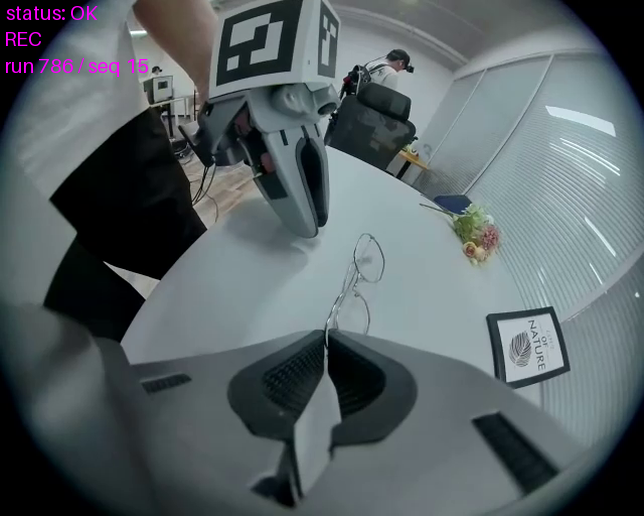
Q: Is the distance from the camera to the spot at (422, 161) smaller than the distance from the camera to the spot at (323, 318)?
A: No
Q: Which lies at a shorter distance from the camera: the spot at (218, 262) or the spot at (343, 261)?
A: The spot at (218, 262)
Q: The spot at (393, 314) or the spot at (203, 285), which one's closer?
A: The spot at (203, 285)
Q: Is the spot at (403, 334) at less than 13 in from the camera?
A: Yes
